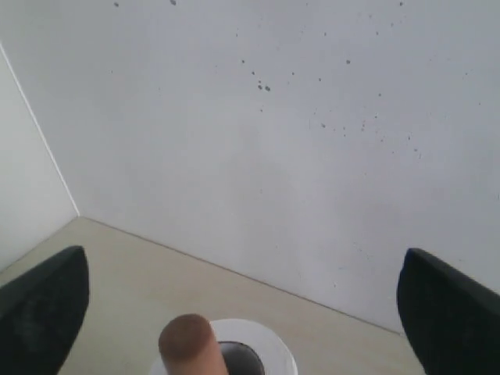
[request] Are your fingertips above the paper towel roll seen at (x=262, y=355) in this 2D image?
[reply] Yes.
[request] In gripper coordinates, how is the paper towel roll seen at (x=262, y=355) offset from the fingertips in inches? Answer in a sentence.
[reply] Relative to the jaws and in their own frame, the paper towel roll seen at (x=262, y=355) is 0.4 inches to the right, 3.9 inches down and 2.5 inches forward.
